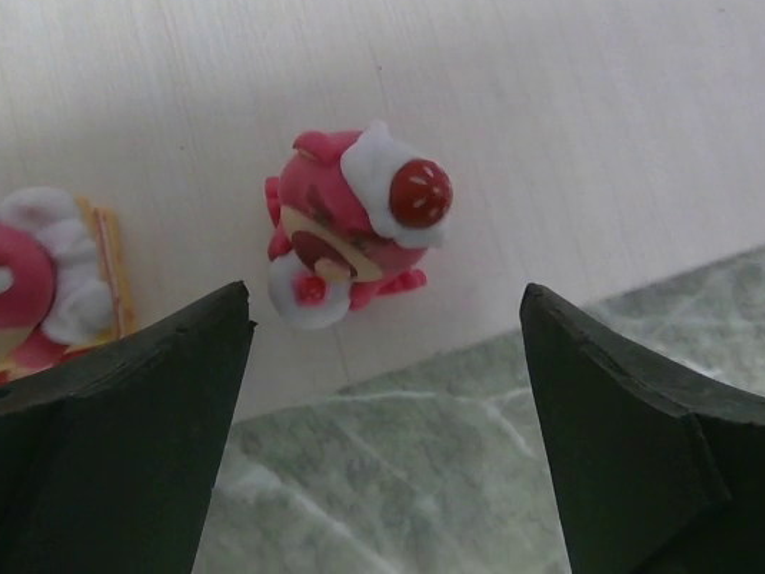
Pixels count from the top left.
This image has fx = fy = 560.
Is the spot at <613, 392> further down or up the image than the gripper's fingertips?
down
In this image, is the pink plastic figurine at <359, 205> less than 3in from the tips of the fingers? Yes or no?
yes
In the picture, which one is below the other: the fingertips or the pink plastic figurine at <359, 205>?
the fingertips
